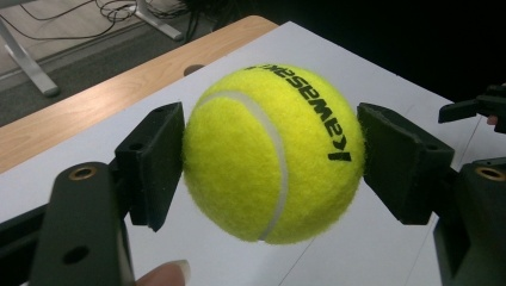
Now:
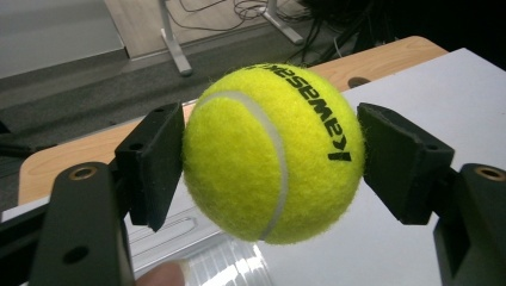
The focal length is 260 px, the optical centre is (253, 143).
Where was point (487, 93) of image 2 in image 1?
[309, 59]
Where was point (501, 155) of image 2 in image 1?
hidden
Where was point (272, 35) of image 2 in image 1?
[149, 34]
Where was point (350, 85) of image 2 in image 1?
[186, 74]
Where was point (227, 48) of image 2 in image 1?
[99, 56]
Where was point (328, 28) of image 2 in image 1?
[206, 19]
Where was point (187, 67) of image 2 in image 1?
[52, 85]
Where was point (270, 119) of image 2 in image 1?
moved
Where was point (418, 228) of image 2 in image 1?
hidden
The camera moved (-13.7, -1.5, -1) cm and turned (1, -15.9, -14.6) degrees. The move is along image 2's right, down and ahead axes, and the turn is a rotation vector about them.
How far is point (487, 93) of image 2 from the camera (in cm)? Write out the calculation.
Same point in image 1: (309, 59)
Lens distortion: small
Corrected for the turn = (309, 59) rotated by (-1, 15.9, 14.6) degrees = (412, 83)
Disparity in x = 412 - 487 = -75 px
Pixels from centre = 412 - 253 = 159 px
Depth = (focal length * move right - pixels from centre * move ahead) / disparity = (260 * (-13.7) - 159 * (-1)) / (-75) = (-3562 - (-159)) / (-75) = -3403 / (-75) = 45.4 cm
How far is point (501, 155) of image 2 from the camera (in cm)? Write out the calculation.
Same point in image 1: hidden, so can't triangulate
Depth by eye ~ 36.1 cm
